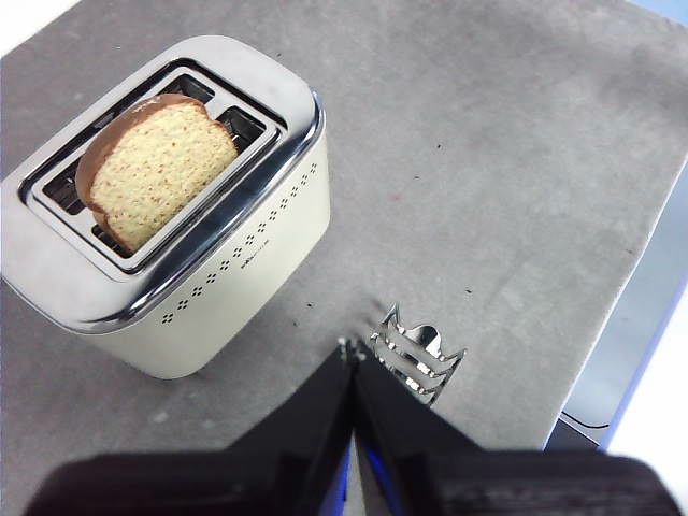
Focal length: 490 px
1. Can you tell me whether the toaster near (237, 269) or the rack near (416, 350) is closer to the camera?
The toaster
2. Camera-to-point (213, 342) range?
43.4 cm
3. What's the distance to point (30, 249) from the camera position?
32.8 cm
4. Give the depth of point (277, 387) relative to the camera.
46.7 cm
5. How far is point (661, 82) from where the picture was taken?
62.6 cm
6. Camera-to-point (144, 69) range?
39.8 cm
